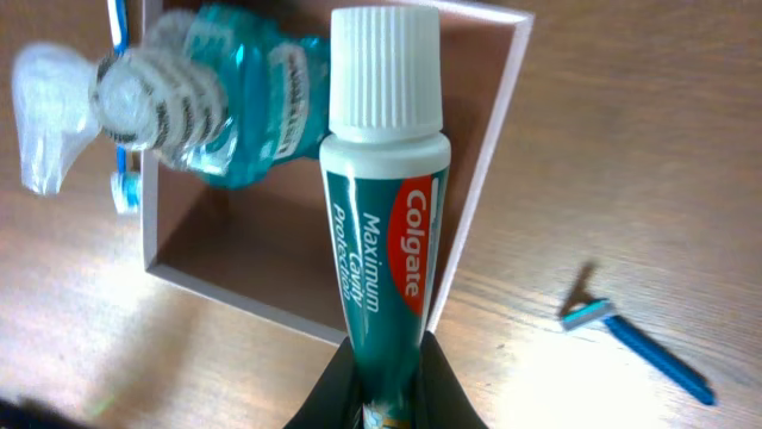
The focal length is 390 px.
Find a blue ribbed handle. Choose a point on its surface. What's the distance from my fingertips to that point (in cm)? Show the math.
Where the fingertips would meet: pixel (376, 355), depth ≈ 9.5 cm
Blue ribbed handle: pixel (644, 346), depth ≈ 27.3 cm
Ahead = object depth − fingertip depth = 27.3 − 9.5 = 17.8 cm
Right of the fingertips ≈ 19.1 cm
Down from the fingertips ≈ 6.0 cm
Straight-line distance = √(ahead² + right² + down²) = √(17.8² + 19.1² + 6.0²) = 26.8 cm
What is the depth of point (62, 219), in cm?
38.6
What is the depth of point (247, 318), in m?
0.362
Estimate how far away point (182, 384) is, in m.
0.409
